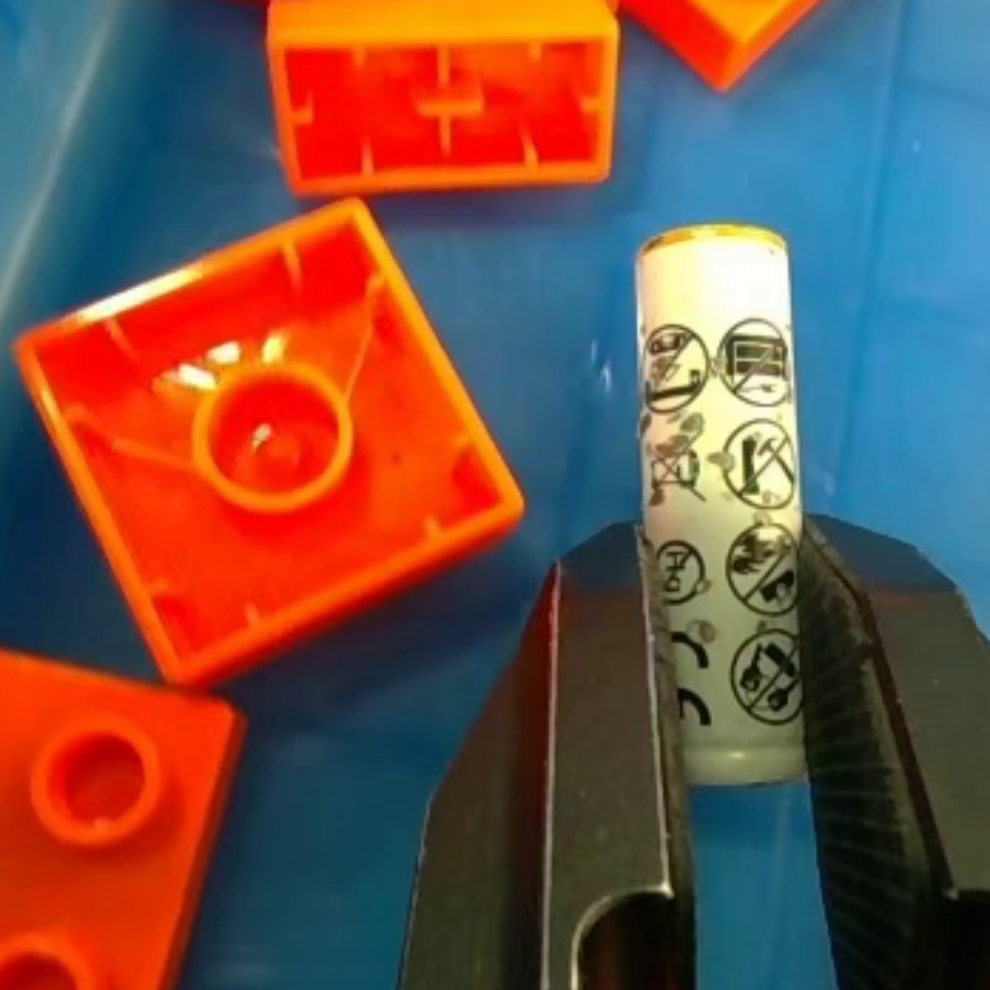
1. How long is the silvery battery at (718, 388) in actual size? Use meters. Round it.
0.05 meters end to end.
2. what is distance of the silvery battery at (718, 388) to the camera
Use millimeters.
The camera is 102 millimeters from the silvery battery at (718, 388).
